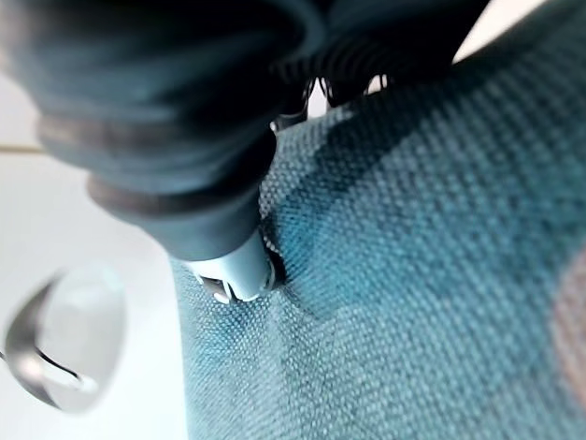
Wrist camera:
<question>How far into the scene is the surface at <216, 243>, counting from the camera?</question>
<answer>Roughly 74 mm.</answer>
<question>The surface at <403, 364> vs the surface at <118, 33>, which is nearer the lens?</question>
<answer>The surface at <118, 33>.</answer>
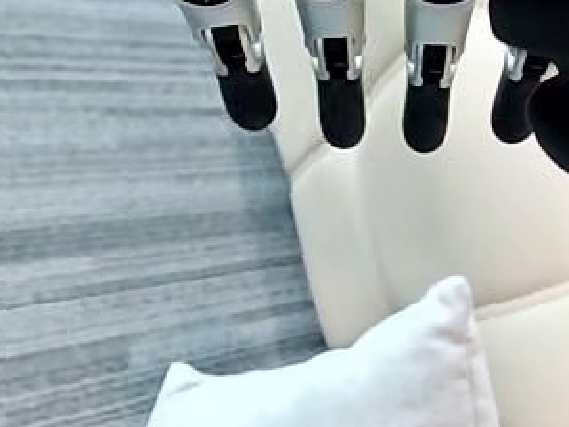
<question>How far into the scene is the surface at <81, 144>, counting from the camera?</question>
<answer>Roughly 668 mm.</answer>
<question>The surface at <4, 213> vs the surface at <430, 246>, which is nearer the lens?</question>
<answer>The surface at <430, 246>.</answer>
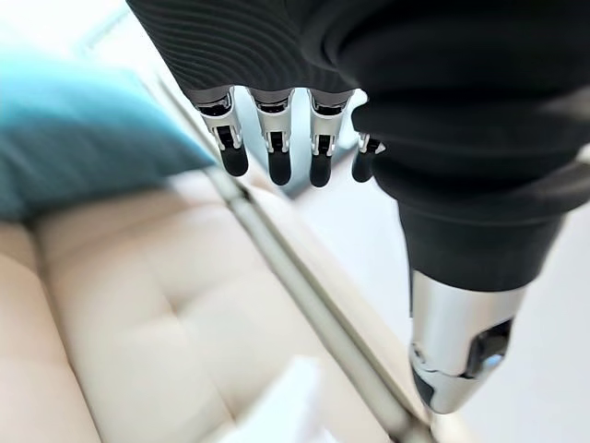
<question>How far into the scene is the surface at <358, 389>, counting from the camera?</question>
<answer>Roughly 487 mm.</answer>
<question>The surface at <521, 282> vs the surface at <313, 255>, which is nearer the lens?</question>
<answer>The surface at <521, 282>.</answer>
